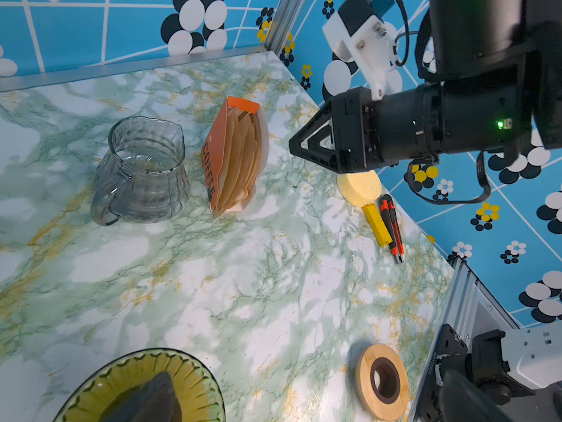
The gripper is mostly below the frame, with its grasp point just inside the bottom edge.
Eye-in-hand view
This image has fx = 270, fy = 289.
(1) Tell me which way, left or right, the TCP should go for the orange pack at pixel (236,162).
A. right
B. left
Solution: B.
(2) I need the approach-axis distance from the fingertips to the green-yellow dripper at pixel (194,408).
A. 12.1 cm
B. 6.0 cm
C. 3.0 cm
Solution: B.
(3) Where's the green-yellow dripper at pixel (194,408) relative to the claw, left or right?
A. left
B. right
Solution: A.
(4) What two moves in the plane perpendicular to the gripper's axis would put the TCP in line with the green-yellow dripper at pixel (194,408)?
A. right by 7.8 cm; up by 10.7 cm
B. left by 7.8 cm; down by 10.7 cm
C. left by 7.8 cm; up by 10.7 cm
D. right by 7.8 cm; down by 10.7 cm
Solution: B.
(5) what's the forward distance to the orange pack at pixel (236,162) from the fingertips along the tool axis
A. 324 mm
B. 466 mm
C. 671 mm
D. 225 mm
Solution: A.
